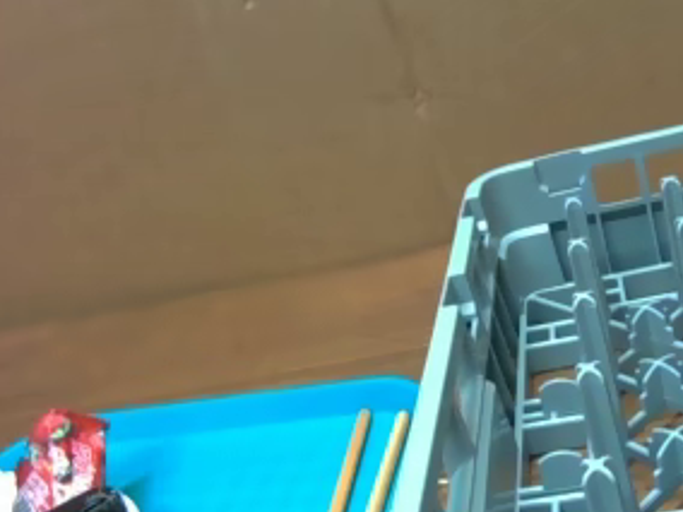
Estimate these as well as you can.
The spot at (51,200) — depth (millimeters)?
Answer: Depth: 754 mm.
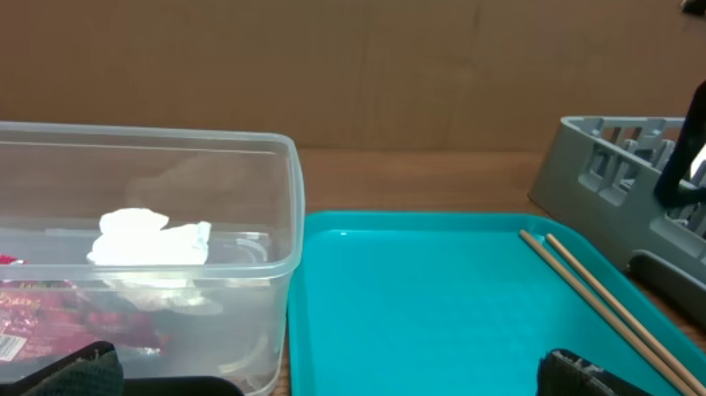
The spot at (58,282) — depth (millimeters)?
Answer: Depth: 200 mm.
